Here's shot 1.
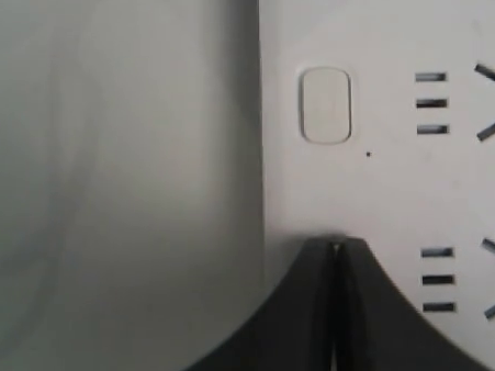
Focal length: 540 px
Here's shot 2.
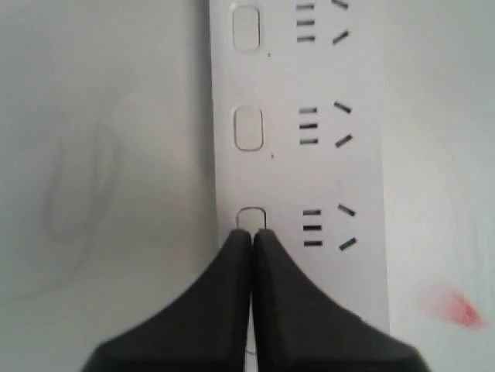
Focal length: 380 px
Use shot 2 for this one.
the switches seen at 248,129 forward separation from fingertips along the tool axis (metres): 0.052
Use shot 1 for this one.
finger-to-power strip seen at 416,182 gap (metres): 0.036
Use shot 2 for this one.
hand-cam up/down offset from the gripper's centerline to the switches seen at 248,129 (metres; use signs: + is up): +0.034
